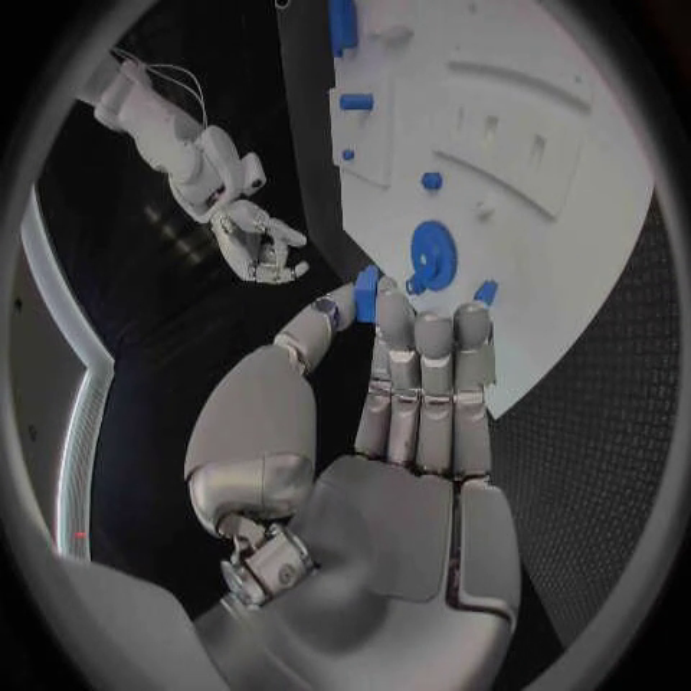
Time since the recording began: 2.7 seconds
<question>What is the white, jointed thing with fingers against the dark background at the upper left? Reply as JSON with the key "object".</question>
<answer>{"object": "robot arm with a hand"}</answer>
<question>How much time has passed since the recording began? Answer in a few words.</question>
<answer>2.7 seconds</answer>
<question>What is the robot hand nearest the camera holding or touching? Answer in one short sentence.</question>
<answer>It is pinching a small blue block between its thumb and finger.</answer>
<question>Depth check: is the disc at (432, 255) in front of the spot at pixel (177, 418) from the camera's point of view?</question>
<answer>Yes.</answer>
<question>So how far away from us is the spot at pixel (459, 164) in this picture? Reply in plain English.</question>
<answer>124 mm or so.</answer>
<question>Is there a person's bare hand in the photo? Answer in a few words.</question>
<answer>No, only robot hands.</answer>
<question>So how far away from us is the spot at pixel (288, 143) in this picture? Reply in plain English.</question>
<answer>About 489 mm from the camera.</answer>
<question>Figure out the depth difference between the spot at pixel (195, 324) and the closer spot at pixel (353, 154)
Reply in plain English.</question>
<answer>Close to 819 mm.</answer>
